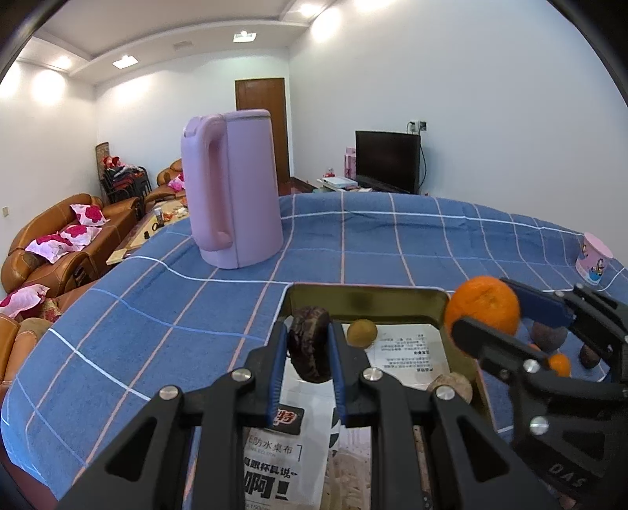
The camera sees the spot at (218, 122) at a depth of 22 cm.
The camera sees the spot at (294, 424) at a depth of 14 cm.
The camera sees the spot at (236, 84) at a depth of 303 cm.
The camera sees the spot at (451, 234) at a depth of 36 cm.
